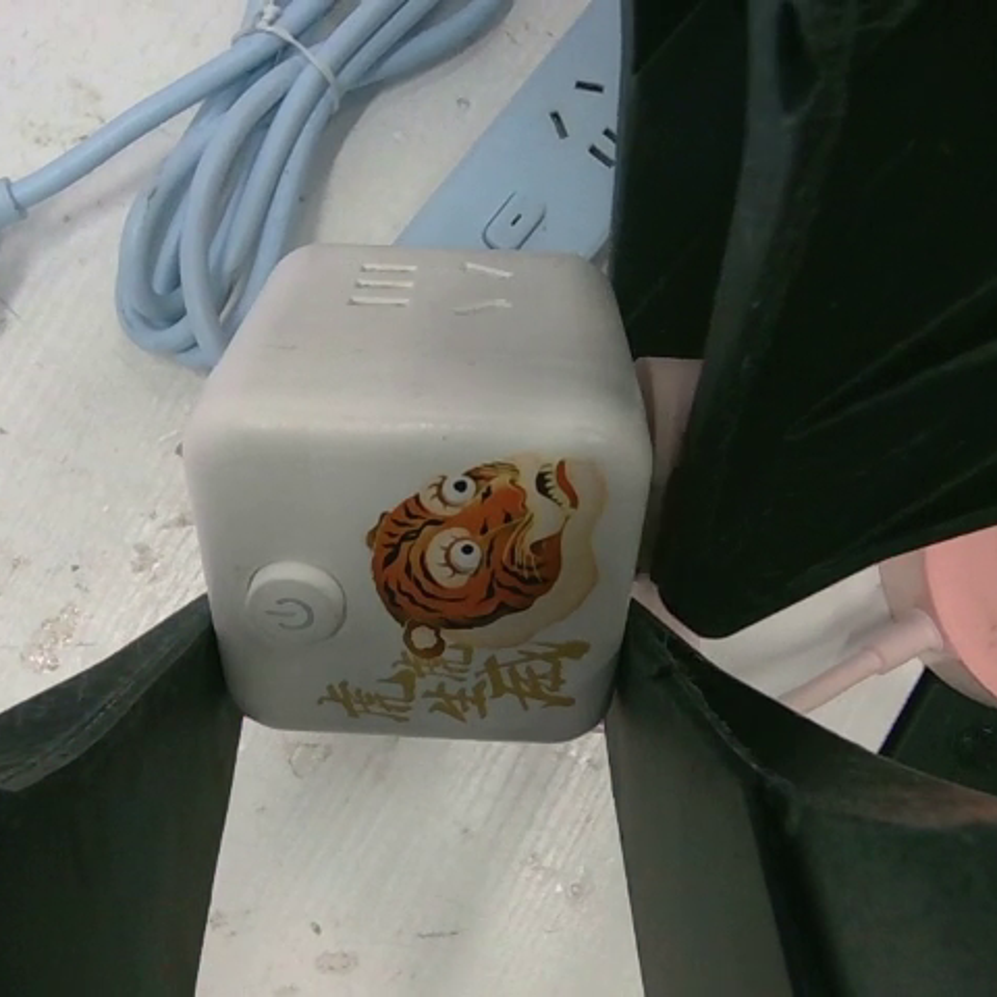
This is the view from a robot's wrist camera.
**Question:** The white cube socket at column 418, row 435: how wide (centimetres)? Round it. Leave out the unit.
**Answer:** 5

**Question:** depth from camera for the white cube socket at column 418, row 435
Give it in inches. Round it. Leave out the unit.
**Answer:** 4

